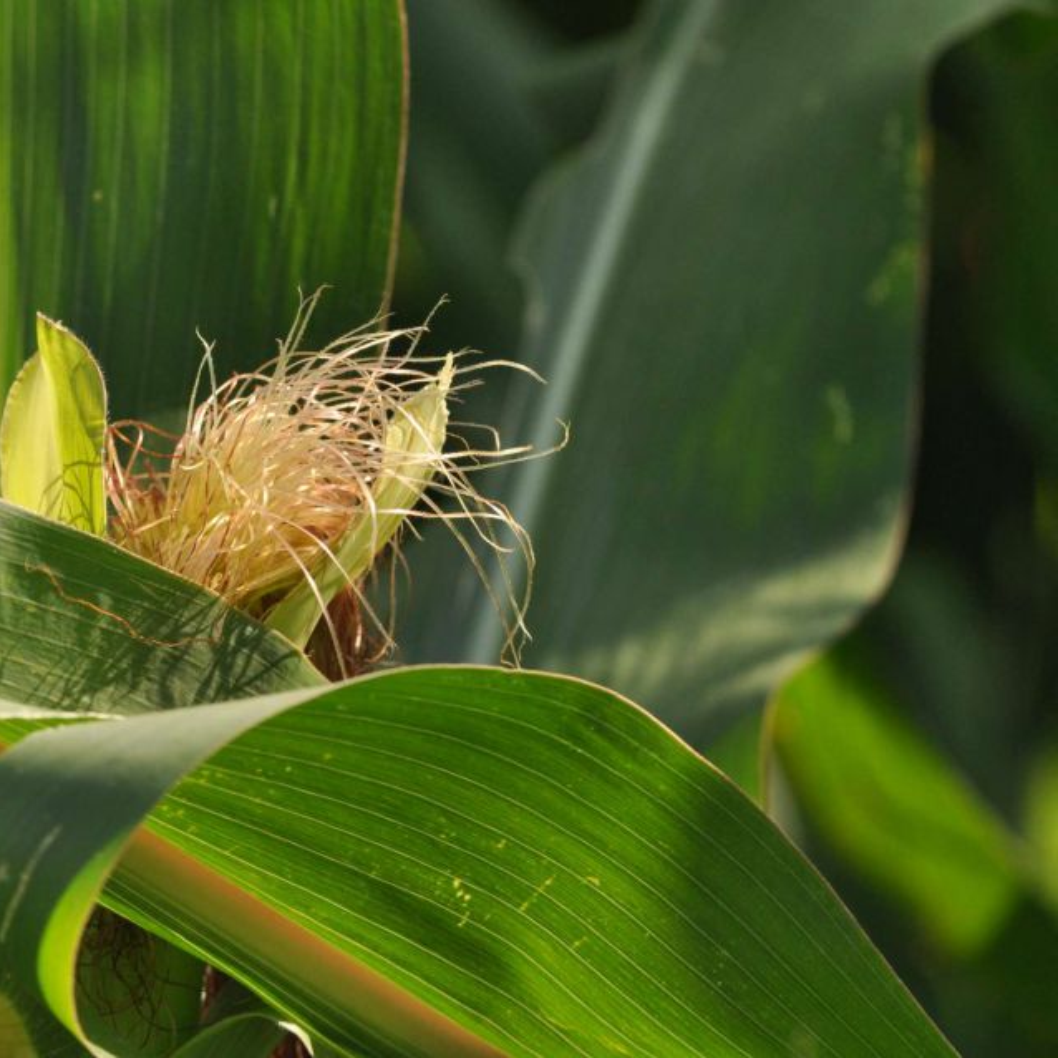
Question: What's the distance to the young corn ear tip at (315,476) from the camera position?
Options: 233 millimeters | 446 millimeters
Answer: 446 millimeters

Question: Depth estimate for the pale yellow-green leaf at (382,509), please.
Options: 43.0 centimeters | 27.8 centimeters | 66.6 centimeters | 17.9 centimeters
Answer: 43.0 centimeters

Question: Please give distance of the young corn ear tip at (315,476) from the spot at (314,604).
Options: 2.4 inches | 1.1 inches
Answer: 1.1 inches

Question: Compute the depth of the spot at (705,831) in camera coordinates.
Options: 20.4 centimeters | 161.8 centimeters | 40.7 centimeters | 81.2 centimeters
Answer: 40.7 centimeters

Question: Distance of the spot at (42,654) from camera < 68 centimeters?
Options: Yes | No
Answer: Yes

